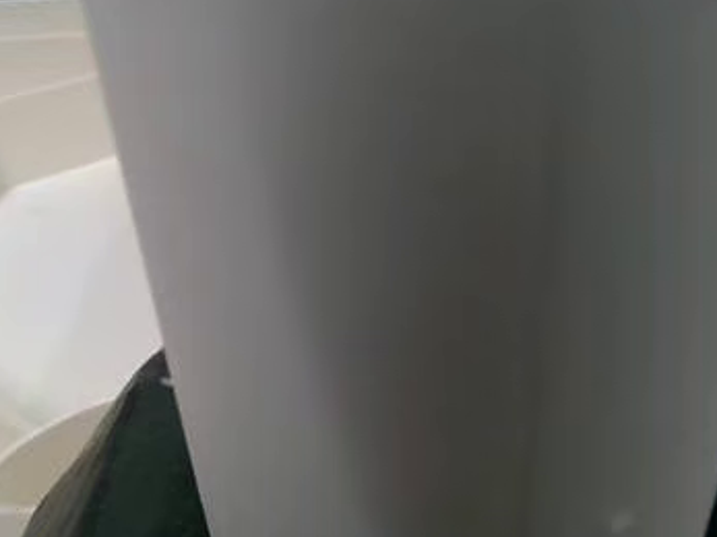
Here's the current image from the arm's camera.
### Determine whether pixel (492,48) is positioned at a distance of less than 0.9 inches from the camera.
No.

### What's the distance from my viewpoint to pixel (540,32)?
Estimated at 1.9 inches.

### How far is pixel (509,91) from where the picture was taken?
1.9 inches or so.

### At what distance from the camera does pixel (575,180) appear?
About 2.0 inches.

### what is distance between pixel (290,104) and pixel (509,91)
About 0.5 inches, straight-line.

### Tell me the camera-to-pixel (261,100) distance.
2.0 inches.

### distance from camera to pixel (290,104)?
Depth: 2.0 inches.

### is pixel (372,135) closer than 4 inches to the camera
Yes.

